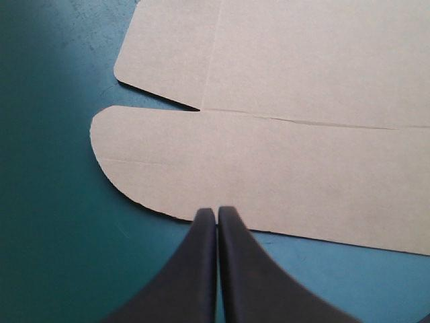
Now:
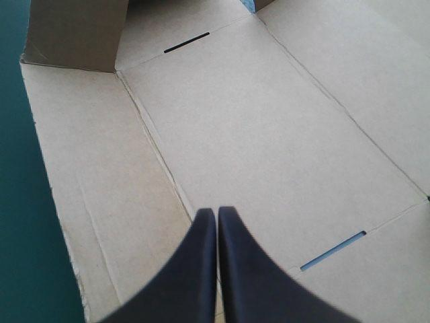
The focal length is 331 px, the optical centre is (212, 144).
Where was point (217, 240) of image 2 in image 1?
on the gripper
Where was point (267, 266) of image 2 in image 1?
on the gripper
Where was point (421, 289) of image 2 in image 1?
out of view
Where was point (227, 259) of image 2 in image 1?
on the gripper
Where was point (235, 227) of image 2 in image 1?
on the gripper
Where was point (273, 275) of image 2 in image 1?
on the gripper
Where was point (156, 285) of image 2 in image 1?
on the gripper
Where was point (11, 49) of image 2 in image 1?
out of view
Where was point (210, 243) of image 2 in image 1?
on the gripper
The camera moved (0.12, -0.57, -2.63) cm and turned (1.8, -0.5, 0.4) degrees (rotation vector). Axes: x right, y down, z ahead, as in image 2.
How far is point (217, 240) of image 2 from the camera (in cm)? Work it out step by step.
Same point in image 1: it moves with the camera, so can't triangulate
Depth by eye: about 10.0 cm
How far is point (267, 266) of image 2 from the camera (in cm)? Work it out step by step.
Same point in image 1: it moves with the camera, so can't triangulate
Depth by eye: about 7.8 cm
